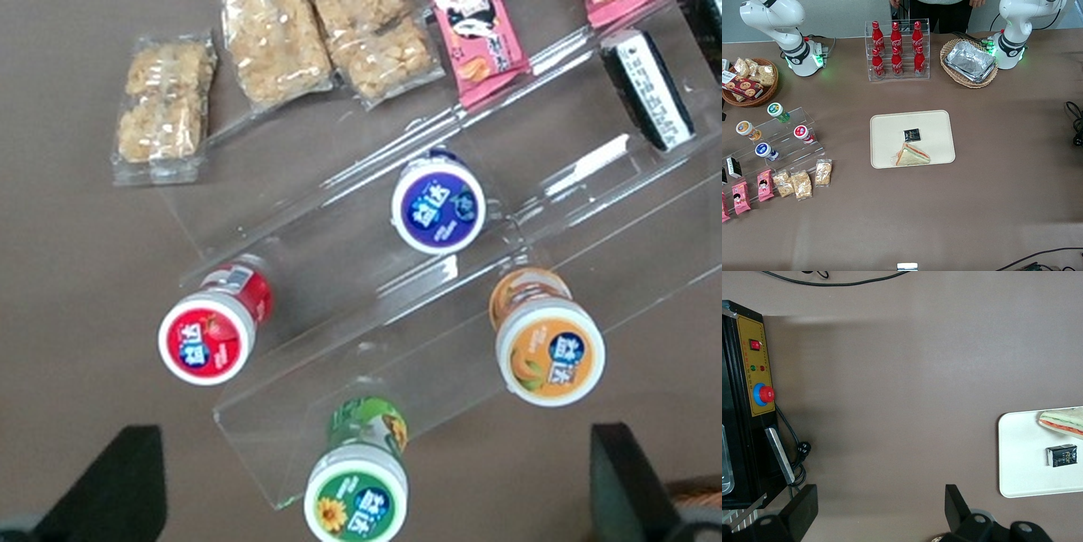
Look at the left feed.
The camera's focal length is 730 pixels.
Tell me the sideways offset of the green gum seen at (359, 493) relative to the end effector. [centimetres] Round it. 3 cm to the left
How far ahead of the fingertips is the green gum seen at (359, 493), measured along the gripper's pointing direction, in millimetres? 215 mm
